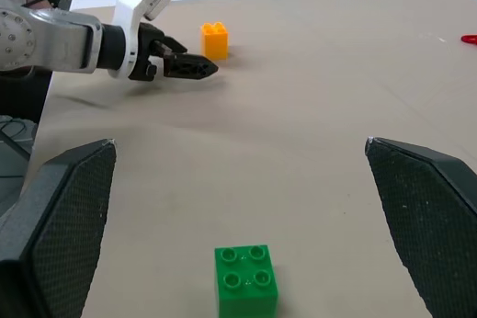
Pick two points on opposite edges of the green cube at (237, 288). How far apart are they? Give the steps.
Physical span ≈ 3.1 cm
Endpoints: (217, 290), (276, 287)
Span in pixels = √((276 − 217)² + (290 − 287)²) = 59 px
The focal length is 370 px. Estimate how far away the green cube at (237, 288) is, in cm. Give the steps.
Depth = focal length × physical span / span in pixels = 370 × 3.1 / 59 = 19.4 cm
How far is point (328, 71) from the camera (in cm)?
45.9
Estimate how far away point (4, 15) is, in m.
0.303
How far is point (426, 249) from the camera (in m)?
0.075
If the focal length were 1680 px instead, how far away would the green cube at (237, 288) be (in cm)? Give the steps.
Depth = focal length × physical span / span in pixels = 1680 × 3.1 / 59 = 88.3 cm
